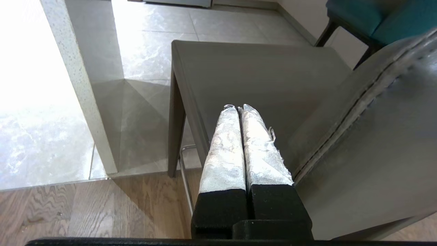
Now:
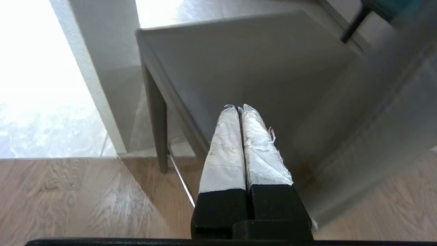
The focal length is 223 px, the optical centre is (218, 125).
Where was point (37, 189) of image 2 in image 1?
[18, 224]
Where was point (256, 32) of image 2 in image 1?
[259, 49]
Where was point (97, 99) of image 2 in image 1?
[91, 119]
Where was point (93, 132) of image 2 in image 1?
[76, 153]
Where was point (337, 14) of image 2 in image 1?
[298, 24]
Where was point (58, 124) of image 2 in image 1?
[33, 148]
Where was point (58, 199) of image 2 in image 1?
[46, 232]
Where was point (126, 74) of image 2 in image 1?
[112, 90]
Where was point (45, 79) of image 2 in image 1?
[9, 99]
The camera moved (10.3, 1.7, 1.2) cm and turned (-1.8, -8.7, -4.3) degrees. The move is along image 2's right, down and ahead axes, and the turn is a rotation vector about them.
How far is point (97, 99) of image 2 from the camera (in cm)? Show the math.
Same point in image 1: (91, 119)
Lens distortion: small
With the camera's turn undone = (91, 119) rotated by (1.8, 8.7, 4.3) degrees = (133, 105)
Parallax in x = 133 − 97 = 36 px
Pixels from centre = 133 − 218 = -85 px
Depth = (focal length × move right − pixels from centre × move ahead) ÷ parallax = (223 × 10.3 − (-85) × 1.2) ÷ 36 = (2296.9 − (-102)) ÷ 36 = 2398.9 ÷ 36 = 66.6 cm
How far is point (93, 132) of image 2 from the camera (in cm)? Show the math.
Same point in image 1: (76, 153)
Lens distortion: small
With the camera's turn undone = (76, 153) rotated by (1.8, 8.7, 4.3) degrees = (119, 135)
Parallax in x = 119 − 93 = 26 px
Pixels from centre = 119 − 218 = -99 px
Depth = (focal length × move right − pixels from centre × move ahead) ÷ parallax = (223 × 10.3 − (-99) × 1.2) ÷ 26 = (2296.9 − (-118.8)) ÷ 26 = 2415.7 ÷ 26 = 92.9 cm
